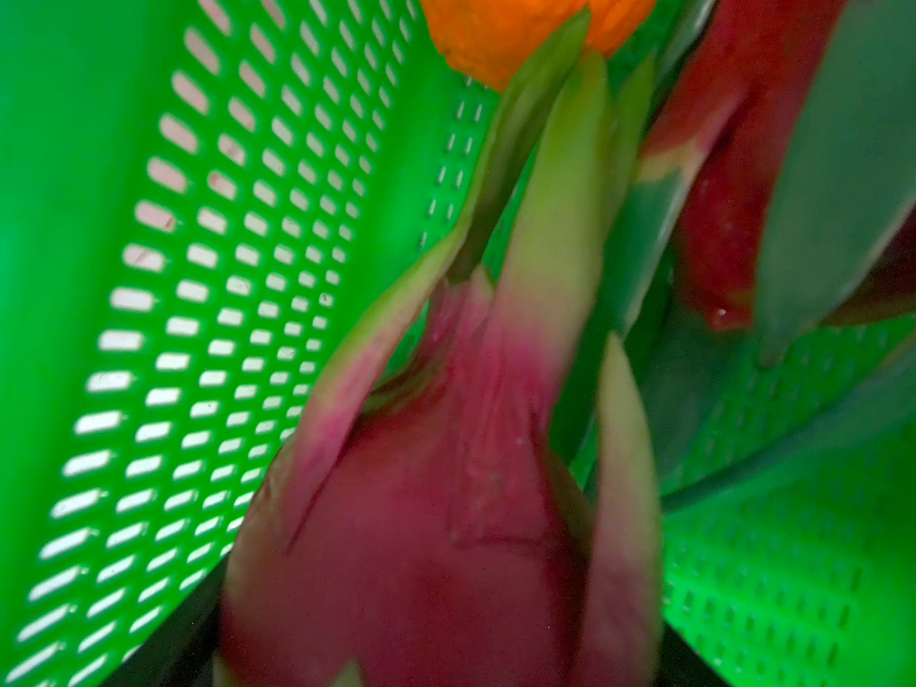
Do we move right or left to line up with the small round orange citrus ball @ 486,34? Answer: Right
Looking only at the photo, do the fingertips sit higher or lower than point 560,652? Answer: Higher
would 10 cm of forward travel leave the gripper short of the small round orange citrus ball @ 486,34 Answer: No
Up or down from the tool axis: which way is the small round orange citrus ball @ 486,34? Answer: Up
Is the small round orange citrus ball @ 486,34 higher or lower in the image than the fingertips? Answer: Higher
